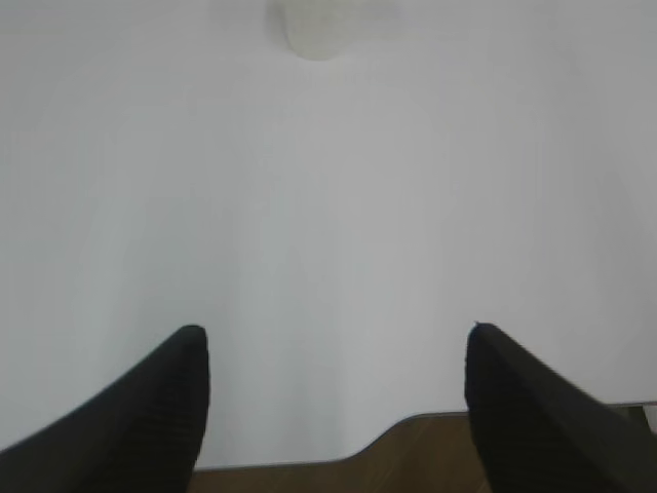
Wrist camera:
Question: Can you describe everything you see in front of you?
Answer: I see a mostly bare, pale grey-white surface, with a whitish object partly cut off at the top of the view. Two dark gripper fingers reach in from the bottom corners, and a strip of brown shows along the bottom edge.

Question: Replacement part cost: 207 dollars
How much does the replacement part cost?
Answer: 207 dollars.

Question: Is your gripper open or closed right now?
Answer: It's open.

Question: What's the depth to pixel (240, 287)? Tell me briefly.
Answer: Roughly 36.1cm.

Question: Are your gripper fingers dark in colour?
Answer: Yes, they are.

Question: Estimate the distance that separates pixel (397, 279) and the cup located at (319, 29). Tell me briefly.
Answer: It's about 21.7cm.

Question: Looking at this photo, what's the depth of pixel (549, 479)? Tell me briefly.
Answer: I'd say 7.9cm.

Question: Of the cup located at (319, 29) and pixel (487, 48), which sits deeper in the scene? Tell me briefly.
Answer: Looks like pixel (487, 48).

